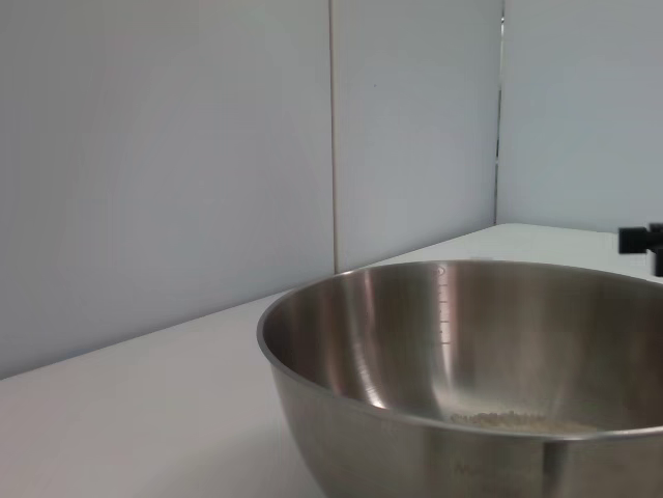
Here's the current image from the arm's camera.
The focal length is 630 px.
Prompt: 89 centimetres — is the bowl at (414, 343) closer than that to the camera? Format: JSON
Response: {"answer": true}

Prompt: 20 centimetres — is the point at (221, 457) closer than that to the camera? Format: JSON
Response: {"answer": false}

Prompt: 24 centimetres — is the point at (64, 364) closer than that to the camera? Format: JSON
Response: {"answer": false}

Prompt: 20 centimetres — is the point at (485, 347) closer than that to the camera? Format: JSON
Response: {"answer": false}

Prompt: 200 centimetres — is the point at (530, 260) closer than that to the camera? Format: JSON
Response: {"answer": true}

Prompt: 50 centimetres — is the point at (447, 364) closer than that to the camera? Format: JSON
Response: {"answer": true}

